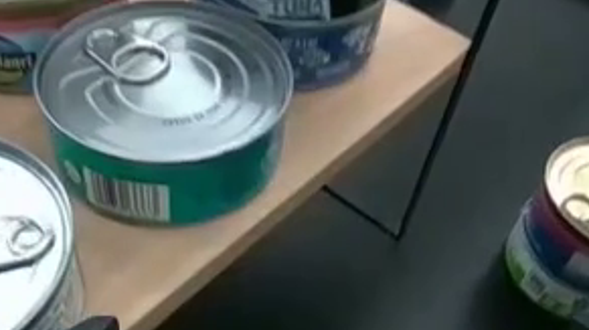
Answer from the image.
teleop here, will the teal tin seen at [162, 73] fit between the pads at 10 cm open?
yes
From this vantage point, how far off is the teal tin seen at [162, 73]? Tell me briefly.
Roughly 22.5 cm.
